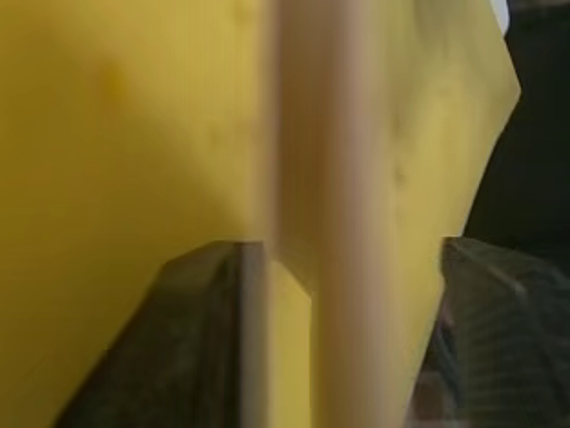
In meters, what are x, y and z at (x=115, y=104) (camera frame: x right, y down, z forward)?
(-0.024, -0.016, 0.103)

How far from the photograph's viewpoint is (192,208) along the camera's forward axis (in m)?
0.114

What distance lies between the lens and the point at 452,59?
0.961 feet

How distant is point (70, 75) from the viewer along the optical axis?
0.096 metres

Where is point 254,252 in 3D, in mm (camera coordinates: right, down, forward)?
(-4, 5, 90)

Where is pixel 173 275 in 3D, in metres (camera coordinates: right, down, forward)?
(-0.013, 0.007, 0.082)

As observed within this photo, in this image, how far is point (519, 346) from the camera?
72mm

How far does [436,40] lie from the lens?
0.278m

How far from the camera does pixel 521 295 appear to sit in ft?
0.246

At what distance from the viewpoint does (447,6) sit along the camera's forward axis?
30.0 cm

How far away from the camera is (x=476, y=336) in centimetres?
8.5

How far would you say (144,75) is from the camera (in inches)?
4.33
